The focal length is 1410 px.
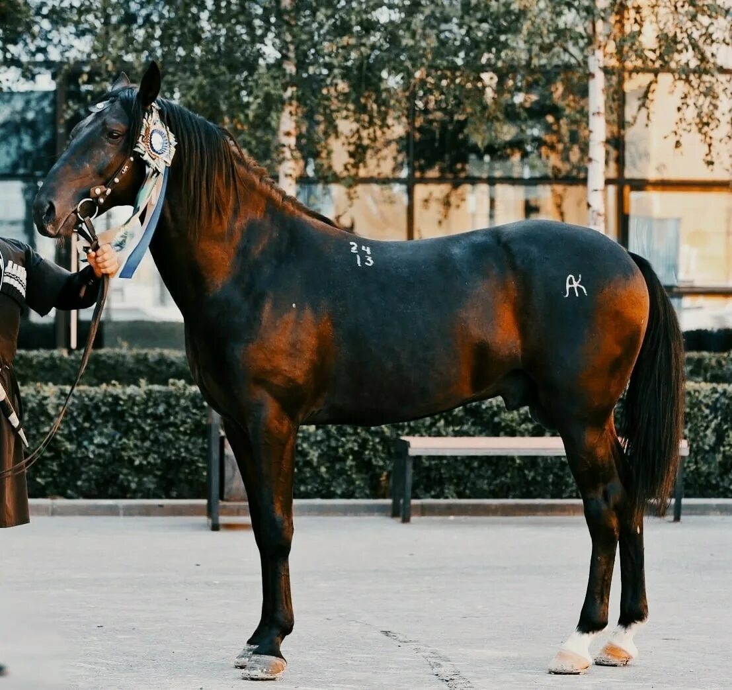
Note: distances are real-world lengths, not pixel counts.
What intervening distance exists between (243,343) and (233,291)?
244 millimetres

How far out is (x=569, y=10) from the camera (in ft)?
51.8

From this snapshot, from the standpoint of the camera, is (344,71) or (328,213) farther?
(328,213)

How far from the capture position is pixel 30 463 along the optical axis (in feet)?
19.0

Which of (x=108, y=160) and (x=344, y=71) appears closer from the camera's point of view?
(x=108, y=160)

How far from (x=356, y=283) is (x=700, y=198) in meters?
14.8

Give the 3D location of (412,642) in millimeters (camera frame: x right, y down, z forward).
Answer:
(220, 1412, 6707)

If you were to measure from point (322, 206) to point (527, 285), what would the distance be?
13.4m

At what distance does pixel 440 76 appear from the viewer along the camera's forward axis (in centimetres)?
1661

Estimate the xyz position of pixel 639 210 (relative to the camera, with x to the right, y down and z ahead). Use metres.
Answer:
(3.88, -1.90, 20.02)

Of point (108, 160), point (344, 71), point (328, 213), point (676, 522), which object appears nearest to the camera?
point (108, 160)

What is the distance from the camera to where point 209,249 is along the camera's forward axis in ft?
20.0

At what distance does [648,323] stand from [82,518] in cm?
658

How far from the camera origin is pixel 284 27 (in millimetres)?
15625

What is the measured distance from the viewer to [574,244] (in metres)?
6.39

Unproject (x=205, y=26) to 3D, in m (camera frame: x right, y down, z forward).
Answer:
(-1.86, -3.68, 16.33)

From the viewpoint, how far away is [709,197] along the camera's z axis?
790 inches

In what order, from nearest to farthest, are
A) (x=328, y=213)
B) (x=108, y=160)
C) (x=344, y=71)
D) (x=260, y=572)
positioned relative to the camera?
(x=108, y=160), (x=260, y=572), (x=344, y=71), (x=328, y=213)

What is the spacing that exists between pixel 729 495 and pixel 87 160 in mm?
8858

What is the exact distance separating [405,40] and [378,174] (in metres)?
4.54

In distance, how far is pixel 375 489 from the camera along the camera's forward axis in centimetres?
1284

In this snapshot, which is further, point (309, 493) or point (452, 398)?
point (309, 493)

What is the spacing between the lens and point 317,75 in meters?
16.2
